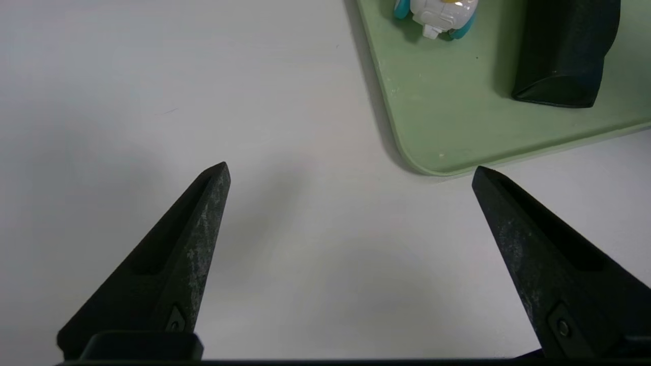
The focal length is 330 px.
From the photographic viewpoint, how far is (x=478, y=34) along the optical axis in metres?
0.26

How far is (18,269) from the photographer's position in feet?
0.67

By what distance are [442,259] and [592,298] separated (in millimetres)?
179

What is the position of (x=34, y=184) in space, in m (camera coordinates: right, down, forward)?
(-0.188, 0.000, 0.210)

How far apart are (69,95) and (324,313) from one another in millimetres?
228

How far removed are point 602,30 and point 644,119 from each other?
0.10m

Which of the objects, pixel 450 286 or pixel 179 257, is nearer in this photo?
pixel 179 257

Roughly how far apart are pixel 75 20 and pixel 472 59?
293mm

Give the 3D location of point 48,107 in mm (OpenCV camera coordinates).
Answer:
(-185, -52, 217)

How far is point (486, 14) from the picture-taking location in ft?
0.87

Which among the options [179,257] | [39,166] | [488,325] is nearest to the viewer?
[179,257]

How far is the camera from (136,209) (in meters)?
0.22

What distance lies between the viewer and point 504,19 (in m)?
0.27

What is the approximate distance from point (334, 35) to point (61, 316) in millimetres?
266

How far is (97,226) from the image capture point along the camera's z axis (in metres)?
0.21

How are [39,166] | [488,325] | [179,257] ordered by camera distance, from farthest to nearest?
[488,325] > [39,166] > [179,257]

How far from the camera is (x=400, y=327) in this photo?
0.760 ft

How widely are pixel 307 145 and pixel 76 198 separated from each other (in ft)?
0.52

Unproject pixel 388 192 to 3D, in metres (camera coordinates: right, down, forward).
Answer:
(0.046, 0.005, 0.241)

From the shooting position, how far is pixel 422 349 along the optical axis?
233 mm

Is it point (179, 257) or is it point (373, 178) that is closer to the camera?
point (179, 257)

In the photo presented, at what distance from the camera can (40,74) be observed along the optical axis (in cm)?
21.8

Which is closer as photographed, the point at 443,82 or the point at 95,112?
the point at 95,112
